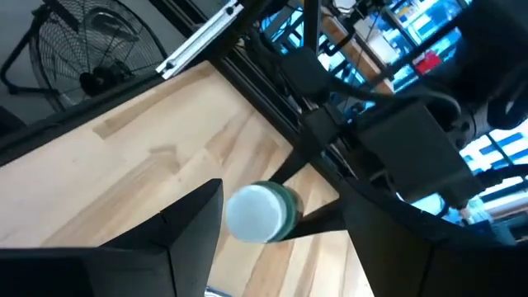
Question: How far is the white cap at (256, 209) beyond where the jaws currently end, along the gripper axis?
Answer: about 0.6 cm

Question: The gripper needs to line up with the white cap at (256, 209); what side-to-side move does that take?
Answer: 1.4 cm left

